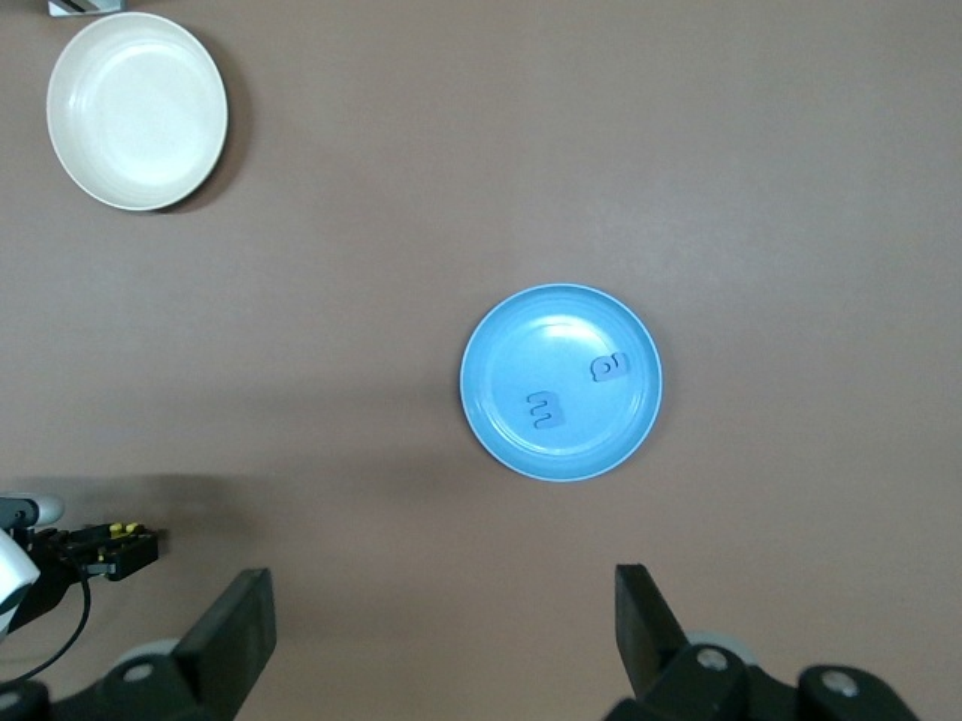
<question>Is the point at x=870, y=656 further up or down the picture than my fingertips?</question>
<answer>down</answer>
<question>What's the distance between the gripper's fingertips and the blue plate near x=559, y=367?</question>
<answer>0.438 m</answer>
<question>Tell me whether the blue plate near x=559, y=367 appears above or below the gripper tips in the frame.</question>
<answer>above</answer>
